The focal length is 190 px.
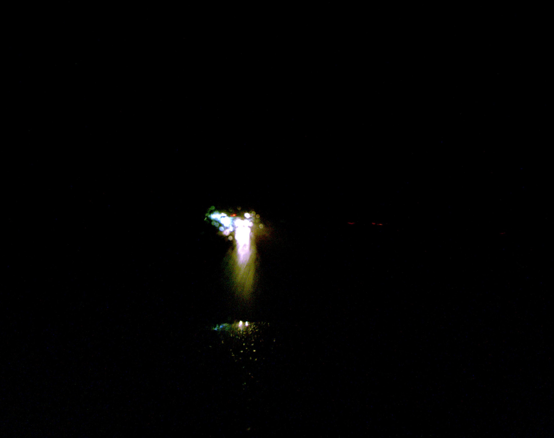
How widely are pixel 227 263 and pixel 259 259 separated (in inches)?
51.3

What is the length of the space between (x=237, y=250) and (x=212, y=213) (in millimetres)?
23048

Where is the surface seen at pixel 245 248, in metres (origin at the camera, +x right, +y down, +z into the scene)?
(-1.92, 1.58, 11.34)

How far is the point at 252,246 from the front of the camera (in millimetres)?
12049

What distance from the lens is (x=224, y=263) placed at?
7776 millimetres

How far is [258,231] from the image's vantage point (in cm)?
2337

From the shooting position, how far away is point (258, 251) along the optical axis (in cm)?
1017

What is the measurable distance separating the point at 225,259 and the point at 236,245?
14.4 feet

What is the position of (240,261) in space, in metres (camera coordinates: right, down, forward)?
(-1.56, 1.64, 8.02)

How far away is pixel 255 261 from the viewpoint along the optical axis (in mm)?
7763

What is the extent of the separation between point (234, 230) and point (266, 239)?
10916 millimetres

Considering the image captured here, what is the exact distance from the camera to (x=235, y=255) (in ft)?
30.2

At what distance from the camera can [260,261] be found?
24.9 ft

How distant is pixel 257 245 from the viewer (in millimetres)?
12201

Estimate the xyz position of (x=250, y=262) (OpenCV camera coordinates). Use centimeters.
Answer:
(-109, 161, 767)

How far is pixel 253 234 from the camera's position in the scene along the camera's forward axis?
64.0 feet
